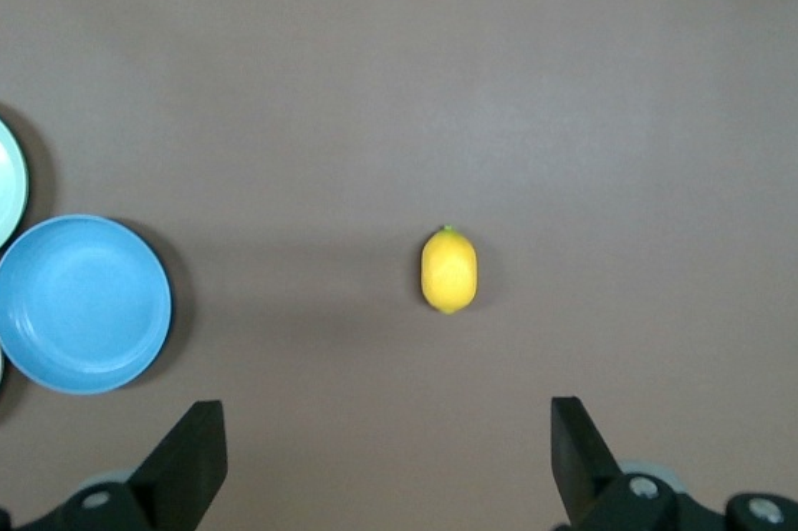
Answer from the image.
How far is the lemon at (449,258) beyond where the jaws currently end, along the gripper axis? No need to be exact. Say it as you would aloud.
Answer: forty centimetres
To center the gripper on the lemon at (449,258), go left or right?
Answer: right
